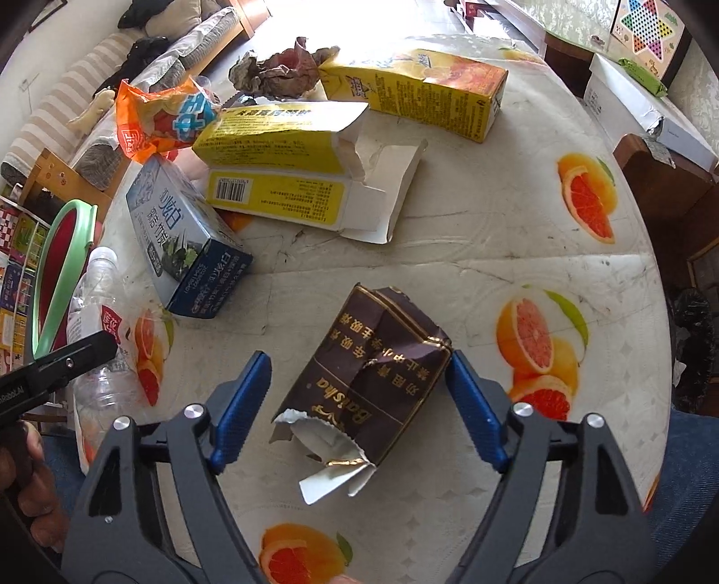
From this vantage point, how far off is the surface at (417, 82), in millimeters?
around 136mm
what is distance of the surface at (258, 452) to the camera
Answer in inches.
around 4.7in
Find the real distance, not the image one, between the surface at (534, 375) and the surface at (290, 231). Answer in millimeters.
around 154mm
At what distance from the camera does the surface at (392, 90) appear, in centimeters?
around 15.2cm
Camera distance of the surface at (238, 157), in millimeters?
around 145mm
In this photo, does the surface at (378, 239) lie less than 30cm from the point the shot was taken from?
yes
